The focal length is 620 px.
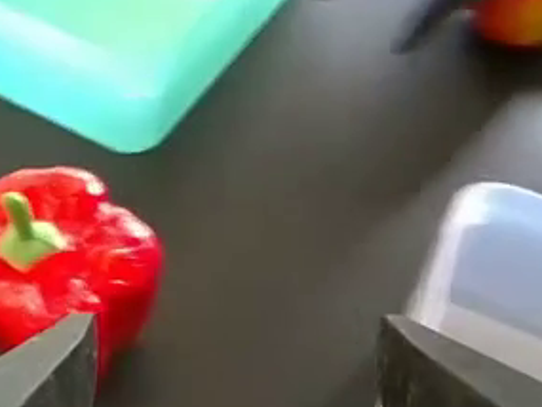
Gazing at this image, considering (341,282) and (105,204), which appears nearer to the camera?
(105,204)

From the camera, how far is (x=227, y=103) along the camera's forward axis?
1.130 ft

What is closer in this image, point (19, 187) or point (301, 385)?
point (19, 187)

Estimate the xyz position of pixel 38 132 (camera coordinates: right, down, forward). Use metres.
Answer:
(-0.121, -0.037, 0.309)

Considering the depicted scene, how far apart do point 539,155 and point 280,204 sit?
15.0cm

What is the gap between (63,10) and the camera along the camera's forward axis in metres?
0.37

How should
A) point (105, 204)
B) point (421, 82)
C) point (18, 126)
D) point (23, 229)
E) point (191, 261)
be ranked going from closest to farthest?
point (23, 229), point (105, 204), point (191, 261), point (18, 126), point (421, 82)

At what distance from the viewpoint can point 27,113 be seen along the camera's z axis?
31.6 centimetres

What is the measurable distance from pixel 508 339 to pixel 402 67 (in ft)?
0.58

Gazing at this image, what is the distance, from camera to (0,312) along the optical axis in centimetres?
17.9

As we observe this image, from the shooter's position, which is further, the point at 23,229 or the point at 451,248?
the point at 451,248

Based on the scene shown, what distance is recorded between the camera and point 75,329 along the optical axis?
0.299 ft

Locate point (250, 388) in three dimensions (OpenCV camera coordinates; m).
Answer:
(-0.009, 0.074, 0.243)

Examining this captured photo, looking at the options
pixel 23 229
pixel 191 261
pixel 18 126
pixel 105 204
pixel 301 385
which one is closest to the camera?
pixel 23 229

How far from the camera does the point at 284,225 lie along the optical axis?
0.30 metres

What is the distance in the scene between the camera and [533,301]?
0.27 m

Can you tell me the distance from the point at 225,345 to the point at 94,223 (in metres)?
0.08

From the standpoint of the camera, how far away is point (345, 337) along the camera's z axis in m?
0.27

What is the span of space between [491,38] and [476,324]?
0.21 meters

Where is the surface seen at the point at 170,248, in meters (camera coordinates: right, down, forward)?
(-0.047, 0.020, 0.278)

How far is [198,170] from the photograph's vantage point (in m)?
0.31

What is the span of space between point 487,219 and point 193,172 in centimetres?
13.7
